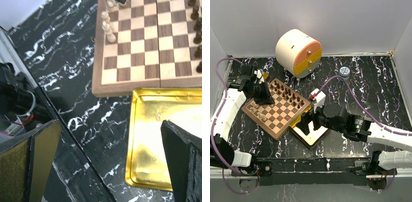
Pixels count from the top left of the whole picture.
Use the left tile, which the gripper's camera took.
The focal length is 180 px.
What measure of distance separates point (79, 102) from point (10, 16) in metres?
0.410

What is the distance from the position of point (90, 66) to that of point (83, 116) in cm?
12.2

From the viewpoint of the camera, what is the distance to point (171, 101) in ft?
1.133

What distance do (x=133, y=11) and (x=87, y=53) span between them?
0.148 metres

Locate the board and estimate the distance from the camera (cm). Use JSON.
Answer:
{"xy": [150, 46], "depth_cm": 37.3}

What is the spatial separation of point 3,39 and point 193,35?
54.3 cm

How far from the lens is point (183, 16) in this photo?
1.200ft

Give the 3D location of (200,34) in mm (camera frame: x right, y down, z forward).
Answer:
(190, -127, 330)

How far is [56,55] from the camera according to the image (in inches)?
19.32

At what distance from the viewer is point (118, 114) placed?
38.2cm

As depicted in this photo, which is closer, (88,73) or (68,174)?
(68,174)

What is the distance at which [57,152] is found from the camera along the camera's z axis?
0.410 meters

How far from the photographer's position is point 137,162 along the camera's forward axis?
0.336 metres

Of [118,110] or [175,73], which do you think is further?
[118,110]

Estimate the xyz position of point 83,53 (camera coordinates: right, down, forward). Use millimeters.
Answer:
(-43, -118, 462)

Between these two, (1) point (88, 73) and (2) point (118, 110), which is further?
(1) point (88, 73)

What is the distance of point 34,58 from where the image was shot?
20.30 inches

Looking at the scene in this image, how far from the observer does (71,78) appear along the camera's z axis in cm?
45.2
